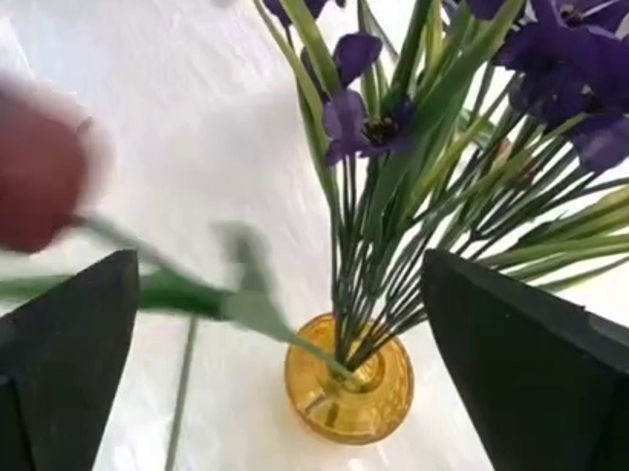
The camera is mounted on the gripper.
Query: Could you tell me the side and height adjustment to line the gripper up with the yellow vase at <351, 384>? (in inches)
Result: right 1.9, down 5.5
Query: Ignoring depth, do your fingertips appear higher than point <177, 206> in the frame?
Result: no
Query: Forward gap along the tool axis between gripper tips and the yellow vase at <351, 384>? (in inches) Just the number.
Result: 4.8
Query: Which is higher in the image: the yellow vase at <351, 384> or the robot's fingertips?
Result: the robot's fingertips
